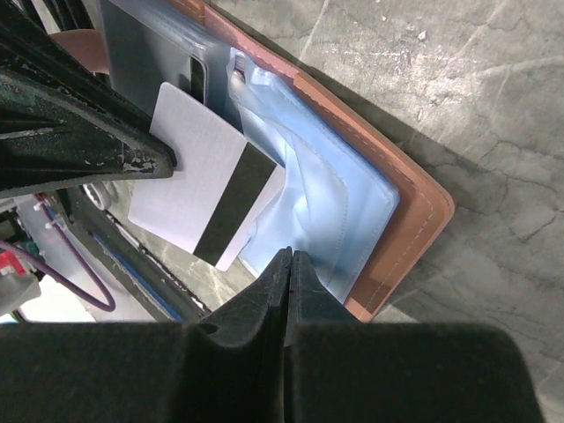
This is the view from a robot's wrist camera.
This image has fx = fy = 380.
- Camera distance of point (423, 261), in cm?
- 11.5 cm
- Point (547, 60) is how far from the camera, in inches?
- 2.7 in
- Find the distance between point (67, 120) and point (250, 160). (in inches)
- 2.6 in
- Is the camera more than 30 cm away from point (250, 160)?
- no
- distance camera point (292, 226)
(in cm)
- 14.1 cm
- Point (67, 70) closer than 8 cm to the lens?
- no
